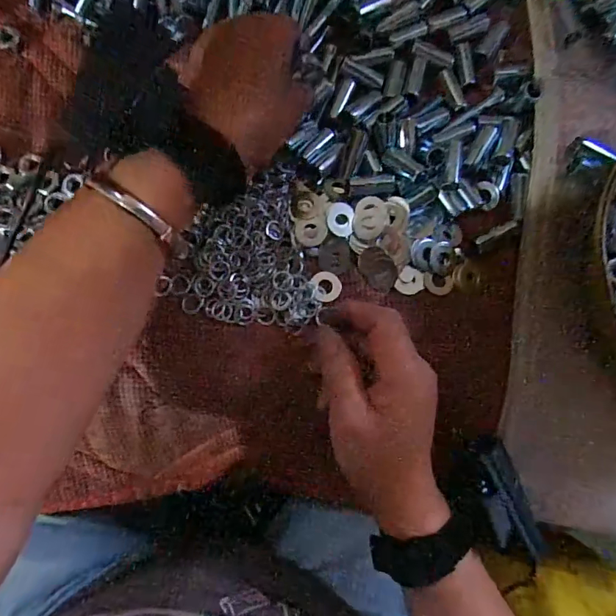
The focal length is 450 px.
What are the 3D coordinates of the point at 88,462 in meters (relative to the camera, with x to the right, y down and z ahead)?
(-0.160, 0.112, 0.326)

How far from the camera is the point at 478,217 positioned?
31.9 centimetres

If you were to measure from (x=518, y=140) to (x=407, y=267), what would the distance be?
12.5 centimetres

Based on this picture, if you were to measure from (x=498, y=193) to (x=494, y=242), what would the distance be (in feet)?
0.117

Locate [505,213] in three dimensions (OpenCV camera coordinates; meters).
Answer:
(0.141, -0.067, 0.319)

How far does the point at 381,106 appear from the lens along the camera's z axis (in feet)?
1.043

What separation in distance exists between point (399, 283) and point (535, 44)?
0.208m

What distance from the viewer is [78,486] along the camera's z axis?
1.104ft

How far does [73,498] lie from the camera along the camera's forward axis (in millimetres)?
343

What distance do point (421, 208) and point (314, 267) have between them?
0.287 ft

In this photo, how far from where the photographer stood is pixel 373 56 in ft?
1.088

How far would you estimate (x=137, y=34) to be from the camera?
0.317 meters

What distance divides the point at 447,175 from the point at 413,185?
0.023 meters

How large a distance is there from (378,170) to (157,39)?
0.602 feet

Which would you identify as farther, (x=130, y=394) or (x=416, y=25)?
(x=416, y=25)

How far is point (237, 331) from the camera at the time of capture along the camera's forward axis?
30.1 centimetres

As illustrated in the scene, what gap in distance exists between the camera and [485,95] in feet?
1.080

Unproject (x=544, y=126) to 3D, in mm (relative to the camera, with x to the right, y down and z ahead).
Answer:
(169, -130, 318)

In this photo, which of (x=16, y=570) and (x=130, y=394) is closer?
(x=130, y=394)

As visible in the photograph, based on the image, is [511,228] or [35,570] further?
[35,570]

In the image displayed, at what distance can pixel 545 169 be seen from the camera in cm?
31.4
